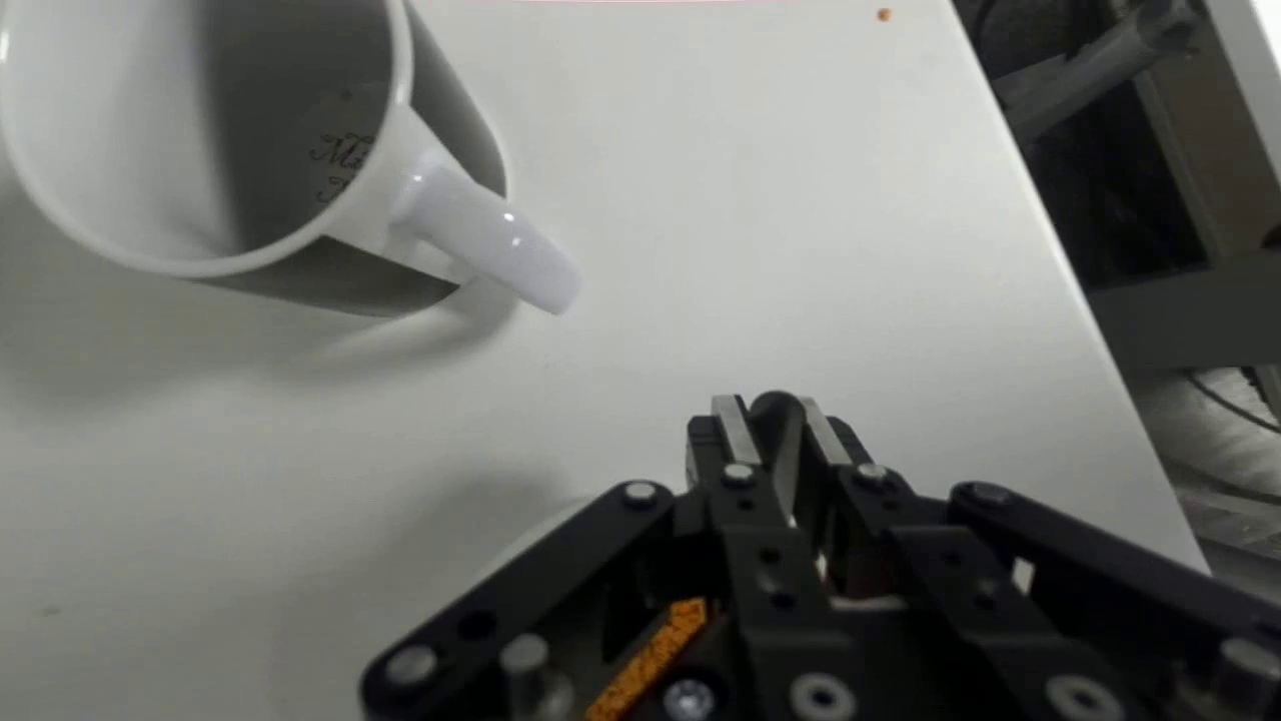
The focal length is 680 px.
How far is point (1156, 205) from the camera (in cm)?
71.1
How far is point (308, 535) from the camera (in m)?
0.237
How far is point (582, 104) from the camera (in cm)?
23.8
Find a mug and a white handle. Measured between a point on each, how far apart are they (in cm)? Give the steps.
Mug: at (237, 131), depth ≈ 20.5 cm
White handle: at (446, 211), depth ≈ 15.4 cm
Offset in the image plane ≈ 8.4 cm
Depth offset = 20.5 − 15.4 = 5.1 cm
Total distance = √(offset in the image plane² + depth offset²) = √(8.4² + 5.1²) = 9.8 cm
